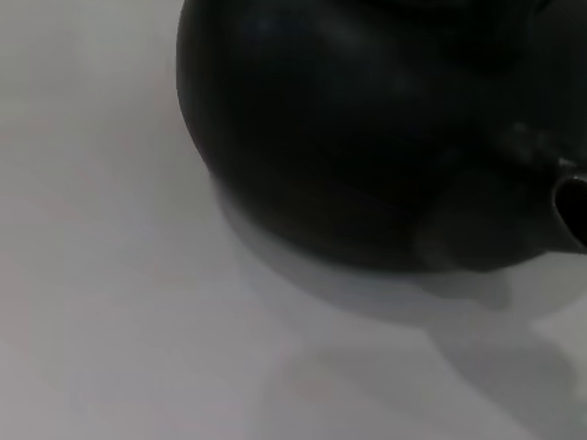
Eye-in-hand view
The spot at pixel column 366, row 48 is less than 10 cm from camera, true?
Nope.
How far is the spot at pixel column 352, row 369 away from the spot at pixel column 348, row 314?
1.8 cm.
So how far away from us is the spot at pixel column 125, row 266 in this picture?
24.3 cm.
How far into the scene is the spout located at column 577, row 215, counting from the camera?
16.4 cm.
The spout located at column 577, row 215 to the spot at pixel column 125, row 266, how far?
13.0 cm.
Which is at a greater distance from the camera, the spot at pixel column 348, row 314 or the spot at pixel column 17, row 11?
The spot at pixel column 17, row 11.
